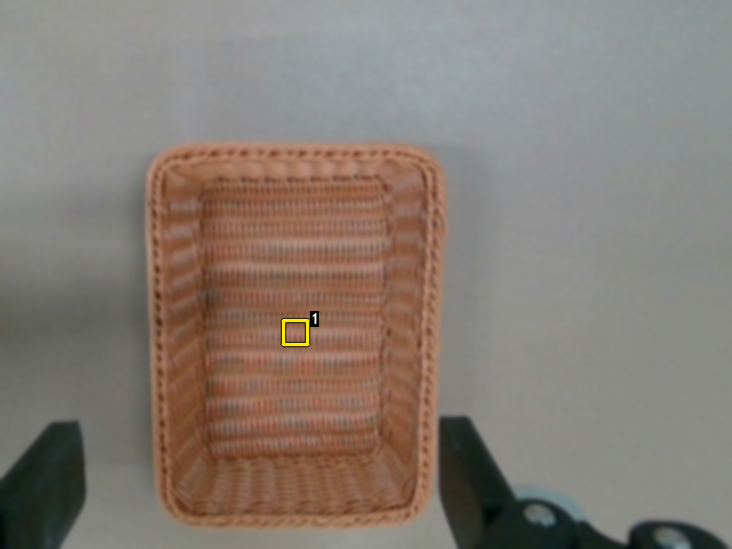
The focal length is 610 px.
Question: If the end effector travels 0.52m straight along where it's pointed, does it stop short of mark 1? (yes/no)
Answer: no

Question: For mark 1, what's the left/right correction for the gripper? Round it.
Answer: 0.01m right

